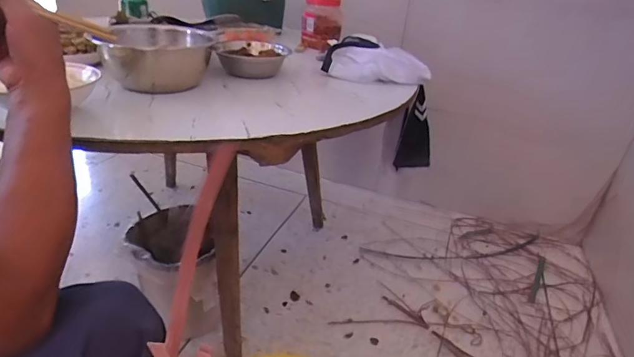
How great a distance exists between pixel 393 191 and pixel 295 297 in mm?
749

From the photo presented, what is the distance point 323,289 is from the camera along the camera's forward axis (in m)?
1.19

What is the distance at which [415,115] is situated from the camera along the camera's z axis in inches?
40.18

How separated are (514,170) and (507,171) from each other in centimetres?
3.5

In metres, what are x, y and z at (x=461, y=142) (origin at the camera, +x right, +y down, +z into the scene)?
(0.600, -0.149, 1.688)

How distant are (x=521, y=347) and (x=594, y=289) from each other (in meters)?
0.43

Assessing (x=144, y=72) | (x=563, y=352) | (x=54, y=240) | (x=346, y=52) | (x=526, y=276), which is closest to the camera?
(x=54, y=240)

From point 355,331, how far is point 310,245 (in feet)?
1.24

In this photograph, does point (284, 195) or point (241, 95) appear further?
point (284, 195)

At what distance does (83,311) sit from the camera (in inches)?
15.80

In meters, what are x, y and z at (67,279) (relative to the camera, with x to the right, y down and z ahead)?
(-0.731, 0.297, 1.190)

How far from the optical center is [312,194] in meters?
1.39

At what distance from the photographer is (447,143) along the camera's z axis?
1.67 m

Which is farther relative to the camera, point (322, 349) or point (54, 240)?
point (322, 349)

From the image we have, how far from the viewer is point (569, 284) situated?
1291 millimetres

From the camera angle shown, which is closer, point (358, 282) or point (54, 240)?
point (54, 240)

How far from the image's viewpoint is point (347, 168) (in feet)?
5.48

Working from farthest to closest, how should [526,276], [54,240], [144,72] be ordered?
[526,276] → [144,72] → [54,240]

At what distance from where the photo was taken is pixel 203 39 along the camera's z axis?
799 millimetres

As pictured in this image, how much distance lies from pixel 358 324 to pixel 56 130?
2.912ft

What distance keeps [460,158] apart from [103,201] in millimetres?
1417

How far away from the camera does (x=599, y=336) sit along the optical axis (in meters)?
1.11

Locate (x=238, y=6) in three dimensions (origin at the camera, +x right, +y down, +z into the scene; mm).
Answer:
(-242, -532, 1257)
